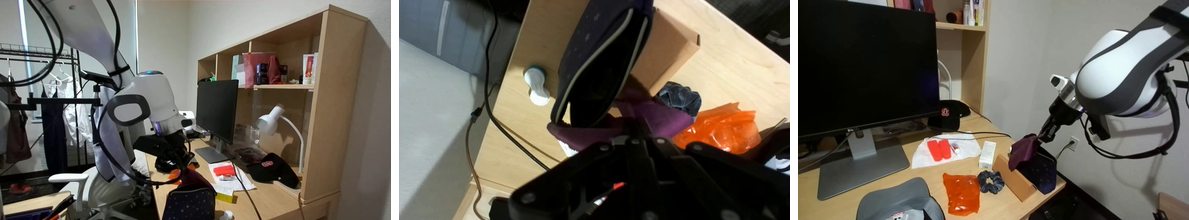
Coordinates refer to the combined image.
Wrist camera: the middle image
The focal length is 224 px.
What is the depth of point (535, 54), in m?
0.319
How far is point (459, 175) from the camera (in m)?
0.772
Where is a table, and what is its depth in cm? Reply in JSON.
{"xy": [735, 67], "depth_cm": 31.1}
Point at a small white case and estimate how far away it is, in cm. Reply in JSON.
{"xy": [537, 85], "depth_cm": 33.6}
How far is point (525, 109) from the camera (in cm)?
38.8
